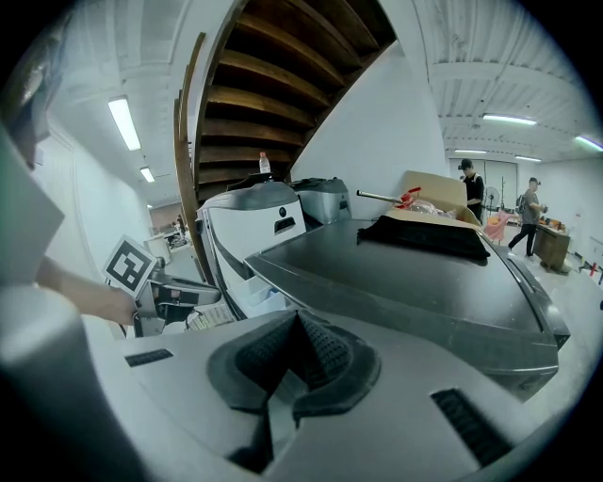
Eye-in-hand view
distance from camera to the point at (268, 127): 119.0 centimeters
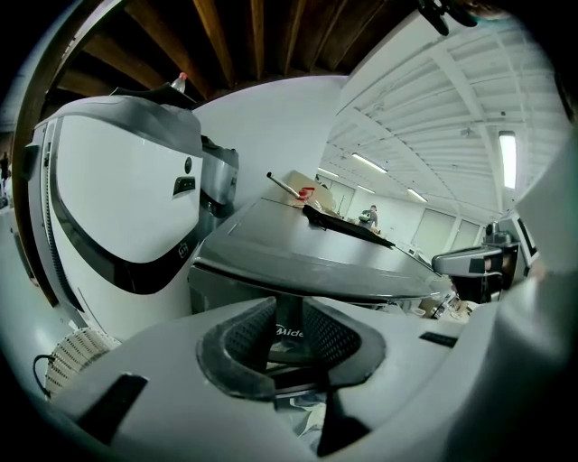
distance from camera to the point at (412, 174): 288.0 centimeters
